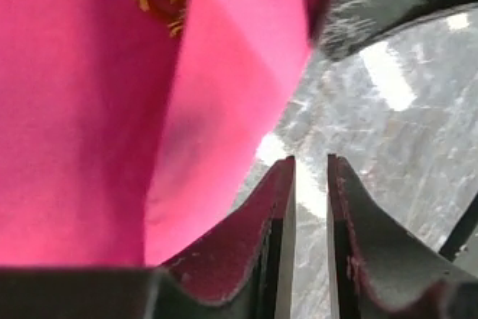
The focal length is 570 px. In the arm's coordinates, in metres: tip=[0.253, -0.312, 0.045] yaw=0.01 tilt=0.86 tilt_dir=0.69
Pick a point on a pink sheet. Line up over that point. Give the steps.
Pink sheet: at (20, 136)
Going straight down, the gripper lands at: (242, 133)
Error right in the image ≈ -0.058 m
Error up in the image ≈ 0.016 m
Image right, in the arm's axes = (cos(yaw), sin(yaw)) = (cos(0.01), sin(0.01)) = (1.000, 0.010)
Image up, in the arm's axes = (-sin(yaw), cos(yaw)) = (-0.010, 1.000)
Move = error right × image right + error up × image up = -0.058 × (1.000, 0.010) + 0.016 × (-0.010, 1.000) = (-0.058, 0.015) m
New position = tip + move = (0.253, -0.312) + (-0.058, 0.015) = (0.195, -0.297) m
Length of the move = √((-0.058)² + 0.015²) = 0.060 m
Lined up already (within 0.02 m)? 0.060 ≥ 0.02, so no
